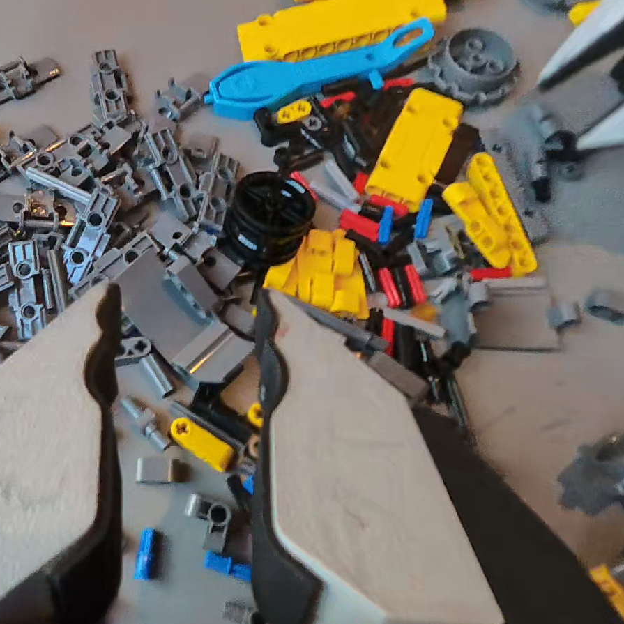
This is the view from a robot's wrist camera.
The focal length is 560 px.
* **the surface at x=530, y=346 depth (from camera):** 9 inches.
* **Euclidean the surface at x=279, y=64–the ribbed black wheel at pixel x=270, y=215:** 4 inches.
* **the surface at x=304, y=86 distance to camera:** 10 inches.
* **the ribbed black wheel at pixel x=270, y=215 distance to camera:** 8 inches.
* **more remote of the surface at x=279, y=64 and the surface at x=346, y=526:** The surface at x=279, y=64.
